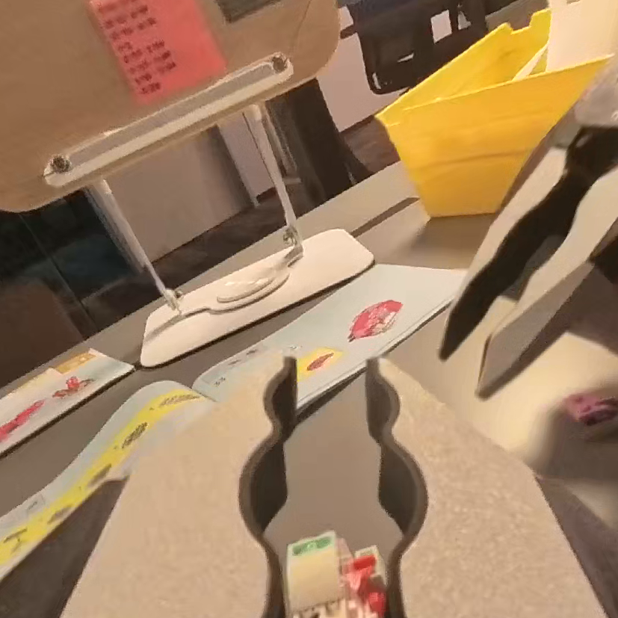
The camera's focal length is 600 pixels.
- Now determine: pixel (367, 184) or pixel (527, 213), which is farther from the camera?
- pixel (367, 184)
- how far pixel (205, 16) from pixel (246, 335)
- 10.0 inches
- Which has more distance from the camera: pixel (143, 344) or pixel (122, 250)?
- pixel (122, 250)
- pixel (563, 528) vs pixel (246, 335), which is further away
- pixel (246, 335)
